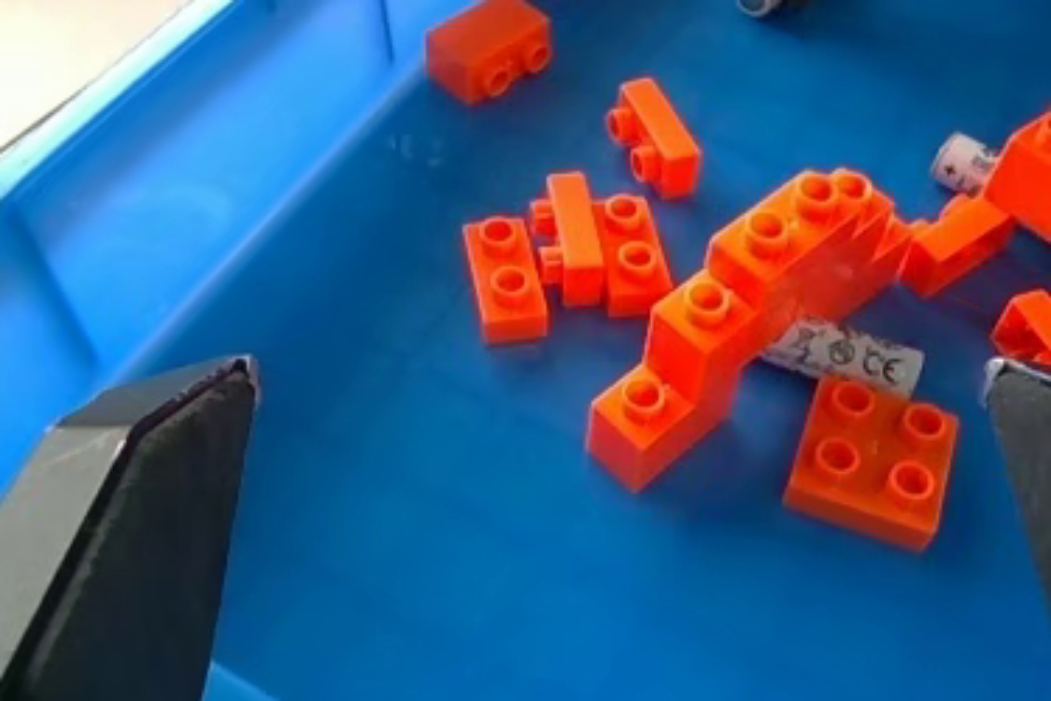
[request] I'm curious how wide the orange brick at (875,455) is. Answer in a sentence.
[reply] Edge to edge, the orange brick at (875,455) spans 2.9 centimetres.
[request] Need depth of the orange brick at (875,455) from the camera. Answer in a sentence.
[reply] In this image, the depth of the orange brick at (875,455) is roughly 22.7 centimetres.
